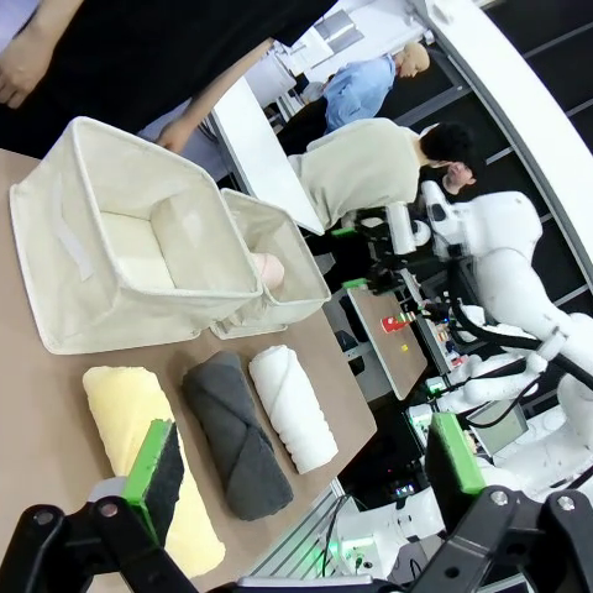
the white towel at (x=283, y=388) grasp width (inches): 3.2
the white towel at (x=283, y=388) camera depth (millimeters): 693
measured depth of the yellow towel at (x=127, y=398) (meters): 0.401
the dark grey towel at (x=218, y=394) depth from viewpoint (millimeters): 531
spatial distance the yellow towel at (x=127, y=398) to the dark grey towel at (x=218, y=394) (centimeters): 14.7
